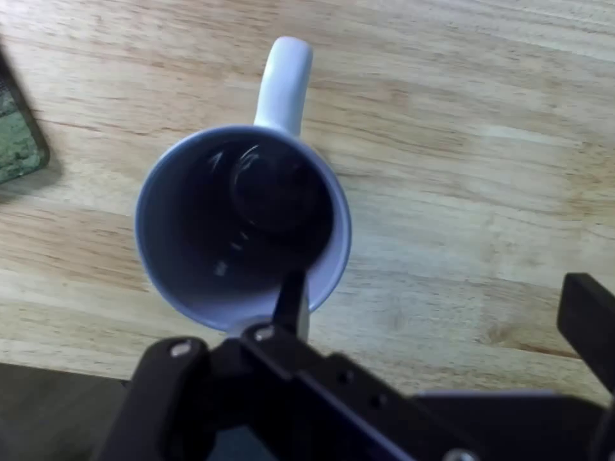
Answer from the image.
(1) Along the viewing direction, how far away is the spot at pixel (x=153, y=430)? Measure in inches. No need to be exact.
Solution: Roughly 3 inches.
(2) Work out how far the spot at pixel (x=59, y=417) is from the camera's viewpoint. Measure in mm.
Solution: Roughly 1184 millimetres.
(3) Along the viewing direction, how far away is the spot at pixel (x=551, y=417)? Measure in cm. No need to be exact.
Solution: Roughly 9 centimetres.
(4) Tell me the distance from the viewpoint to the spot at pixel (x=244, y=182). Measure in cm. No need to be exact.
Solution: Roughly 30 centimetres.
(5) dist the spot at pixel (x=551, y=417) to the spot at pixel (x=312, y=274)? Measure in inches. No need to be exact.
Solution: Roughly 5 inches.
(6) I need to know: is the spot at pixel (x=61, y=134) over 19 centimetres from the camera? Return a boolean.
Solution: True
